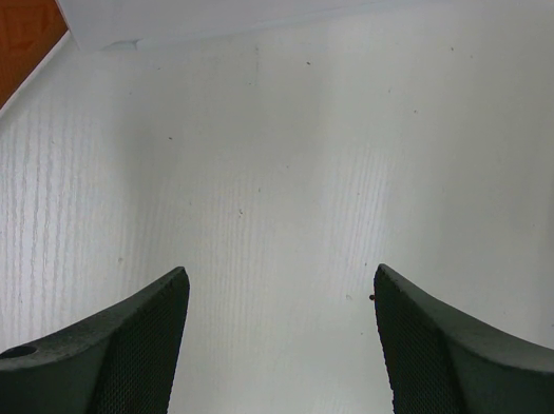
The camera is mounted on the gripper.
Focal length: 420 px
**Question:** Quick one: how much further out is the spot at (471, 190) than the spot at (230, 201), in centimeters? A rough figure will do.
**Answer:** 8 cm.

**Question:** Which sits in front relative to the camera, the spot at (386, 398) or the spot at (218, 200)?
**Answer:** The spot at (218, 200).

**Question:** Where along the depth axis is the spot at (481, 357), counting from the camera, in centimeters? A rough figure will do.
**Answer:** 7 cm.

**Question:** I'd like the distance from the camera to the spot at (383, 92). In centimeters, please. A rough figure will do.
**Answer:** 31 cm.

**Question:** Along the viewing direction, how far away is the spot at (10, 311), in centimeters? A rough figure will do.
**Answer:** 25 cm.

